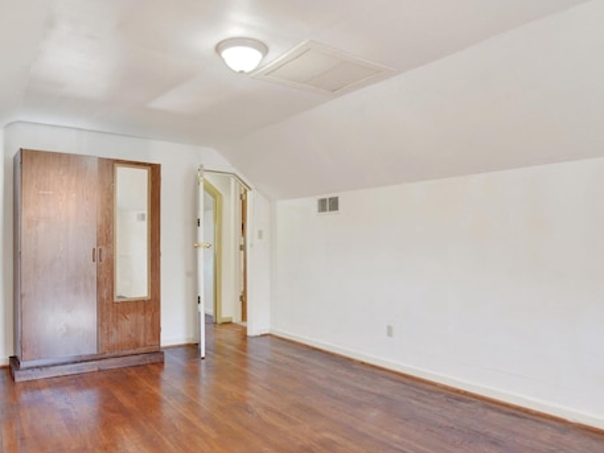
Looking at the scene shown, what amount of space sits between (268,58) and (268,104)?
1.00 m

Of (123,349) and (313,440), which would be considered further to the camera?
(123,349)

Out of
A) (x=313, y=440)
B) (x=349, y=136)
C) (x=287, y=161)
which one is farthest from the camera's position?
(x=287, y=161)

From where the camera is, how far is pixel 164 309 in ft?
17.5

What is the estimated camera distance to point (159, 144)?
5.37 m

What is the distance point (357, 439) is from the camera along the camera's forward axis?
110 inches

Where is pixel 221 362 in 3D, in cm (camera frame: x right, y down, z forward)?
(-86, 146, 461)

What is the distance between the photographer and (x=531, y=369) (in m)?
3.34

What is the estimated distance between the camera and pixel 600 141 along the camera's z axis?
2952mm

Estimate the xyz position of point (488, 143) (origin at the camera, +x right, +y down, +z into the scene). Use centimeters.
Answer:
(142, -63, 341)

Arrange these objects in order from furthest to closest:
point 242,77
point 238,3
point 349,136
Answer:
point 349,136, point 242,77, point 238,3

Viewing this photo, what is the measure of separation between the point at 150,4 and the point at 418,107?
6.71ft

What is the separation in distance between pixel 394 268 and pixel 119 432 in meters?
2.83

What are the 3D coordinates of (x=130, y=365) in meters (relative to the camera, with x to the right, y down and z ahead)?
(-1.77, 1.43, 4.42)

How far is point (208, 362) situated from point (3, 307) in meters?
2.14

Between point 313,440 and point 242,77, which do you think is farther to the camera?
point 242,77

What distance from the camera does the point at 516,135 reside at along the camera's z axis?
127 inches

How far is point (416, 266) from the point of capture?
13.8ft

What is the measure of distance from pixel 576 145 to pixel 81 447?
3.78 meters

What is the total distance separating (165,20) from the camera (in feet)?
8.04

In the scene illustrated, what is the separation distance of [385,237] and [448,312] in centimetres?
100

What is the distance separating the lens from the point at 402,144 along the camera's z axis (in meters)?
3.88
